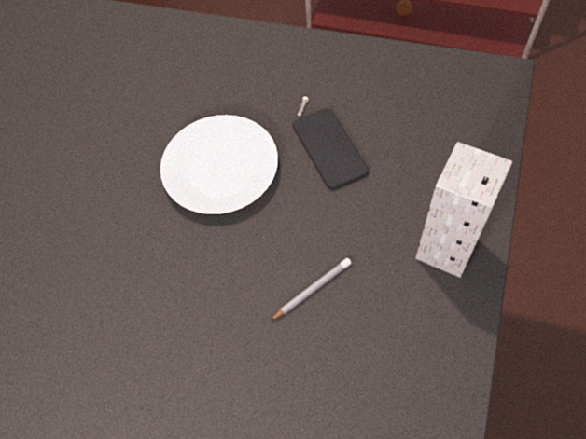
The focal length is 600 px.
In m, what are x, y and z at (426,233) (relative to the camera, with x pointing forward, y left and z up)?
(0.813, -0.178, -0.019)

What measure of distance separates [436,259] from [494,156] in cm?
19.2

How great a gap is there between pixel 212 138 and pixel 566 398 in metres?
1.285

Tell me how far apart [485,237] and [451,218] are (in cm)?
17.2

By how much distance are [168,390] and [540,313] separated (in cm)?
134.1

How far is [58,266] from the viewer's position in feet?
3.016

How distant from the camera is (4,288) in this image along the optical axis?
0.907m

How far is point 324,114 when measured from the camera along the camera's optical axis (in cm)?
101.7

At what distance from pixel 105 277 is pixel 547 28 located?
6.808 ft

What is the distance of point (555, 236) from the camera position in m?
1.927

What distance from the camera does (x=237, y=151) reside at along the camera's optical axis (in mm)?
997

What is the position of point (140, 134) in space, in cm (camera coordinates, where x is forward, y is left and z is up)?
(103.2, 26.5, 14.8)

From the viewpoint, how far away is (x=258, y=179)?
0.961 metres

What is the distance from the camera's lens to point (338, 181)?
3.123 ft

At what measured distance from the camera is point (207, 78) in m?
1.084

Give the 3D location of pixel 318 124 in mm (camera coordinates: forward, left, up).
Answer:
(1008, -43, 159)

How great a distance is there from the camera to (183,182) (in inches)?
38.16

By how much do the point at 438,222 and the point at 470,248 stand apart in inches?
2.29
